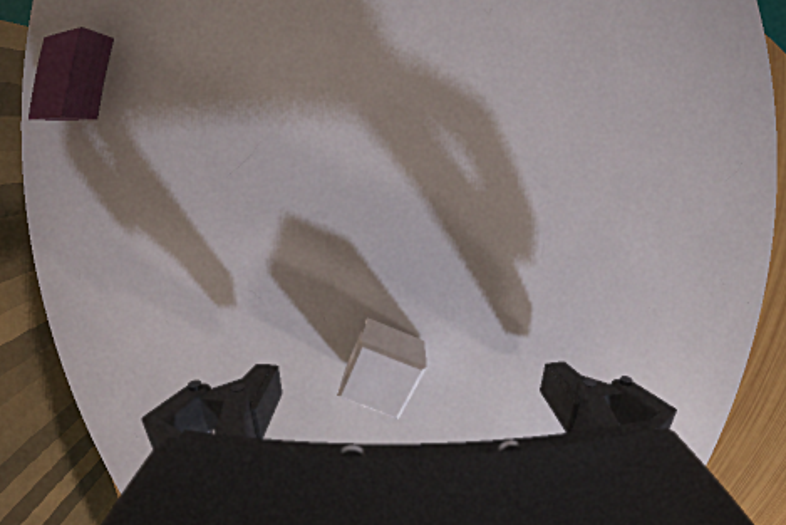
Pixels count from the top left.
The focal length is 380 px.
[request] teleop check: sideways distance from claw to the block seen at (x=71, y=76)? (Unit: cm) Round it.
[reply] left: 13 cm
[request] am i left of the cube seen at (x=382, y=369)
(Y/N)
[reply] N
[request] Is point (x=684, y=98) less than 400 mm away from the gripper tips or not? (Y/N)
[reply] Y
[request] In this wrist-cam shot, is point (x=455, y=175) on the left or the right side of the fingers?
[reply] right
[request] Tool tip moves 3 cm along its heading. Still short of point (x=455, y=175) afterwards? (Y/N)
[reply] N
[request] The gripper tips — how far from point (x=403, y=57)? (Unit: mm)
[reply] about 110 mm
